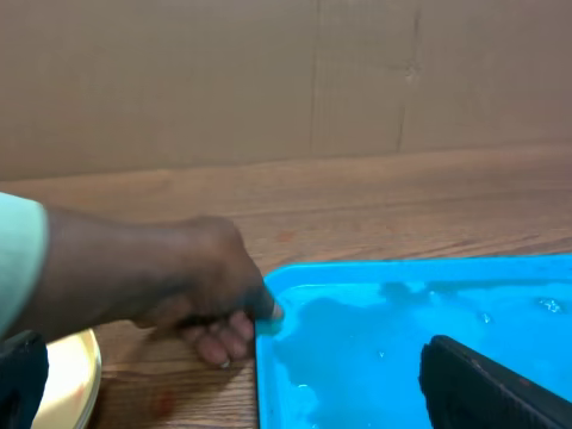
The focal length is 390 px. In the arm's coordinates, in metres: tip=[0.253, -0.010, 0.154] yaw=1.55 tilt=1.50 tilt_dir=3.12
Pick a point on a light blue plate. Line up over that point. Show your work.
Light blue plate: pixel (526, 308)
Where the gripper would land: below the picture
Offset right in the picture ~ 0.238 m
Offset up in the picture ~ 0.173 m
Picture right, in the arm's axes = (cos(yaw), sin(yaw)) = (cos(1.55), sin(1.55)) = (0.021, 1.000)
Picture up, in the arm's axes = (-sin(yaw), cos(yaw)) = (-1.000, 0.021)
Move = offset right * picture right + offset up * picture up = 0.238 * (0.021, 1.000) + 0.173 * (-1.000, 0.021) = (-0.168, 0.242) m
Target = tip + move = (0.253, -0.010) + (-0.168, 0.242) = (0.085, 0.232) m
Length of the move = sqrt((-0.168)**2 + 0.242**2) = 0.295 m
Lined up before moving (within 0.02 m)? 0.295 >= 0.02, so no
